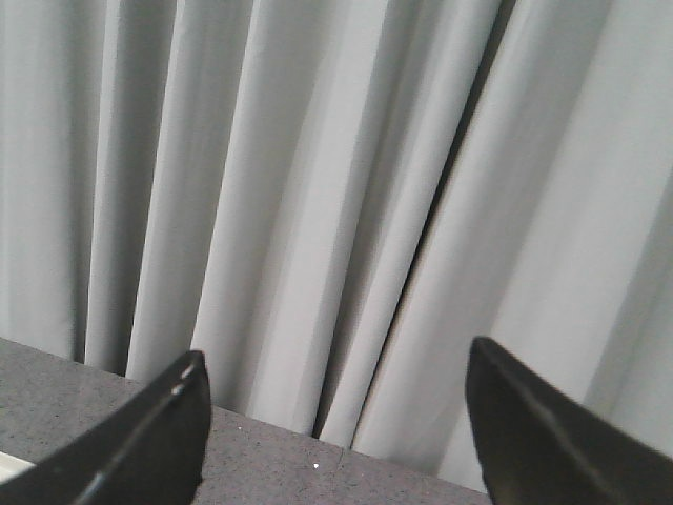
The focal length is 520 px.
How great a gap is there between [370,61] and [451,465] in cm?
52.5

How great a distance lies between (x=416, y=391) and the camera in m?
0.652

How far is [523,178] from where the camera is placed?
0.602m

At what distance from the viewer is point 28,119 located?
0.655m

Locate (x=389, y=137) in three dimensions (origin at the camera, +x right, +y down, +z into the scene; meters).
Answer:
(0.068, -0.124, 0.625)

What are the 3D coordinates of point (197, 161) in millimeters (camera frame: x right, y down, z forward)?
(-174, -101, 662)

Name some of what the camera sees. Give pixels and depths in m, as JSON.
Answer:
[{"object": "curtain", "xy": [337, 189], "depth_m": 0.604}]

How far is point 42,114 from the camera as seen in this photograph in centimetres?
65.5

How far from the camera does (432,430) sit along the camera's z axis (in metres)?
0.681

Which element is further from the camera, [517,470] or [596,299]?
[596,299]

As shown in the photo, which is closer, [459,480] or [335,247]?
[335,247]

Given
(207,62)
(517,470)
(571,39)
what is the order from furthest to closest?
(207,62), (571,39), (517,470)

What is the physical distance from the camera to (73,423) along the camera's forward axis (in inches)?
23.73

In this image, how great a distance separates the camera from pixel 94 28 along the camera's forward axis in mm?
656

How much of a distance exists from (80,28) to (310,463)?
0.603 metres

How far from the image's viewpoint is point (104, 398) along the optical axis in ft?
2.160

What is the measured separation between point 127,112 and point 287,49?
0.221 meters

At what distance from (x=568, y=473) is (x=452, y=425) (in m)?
0.669
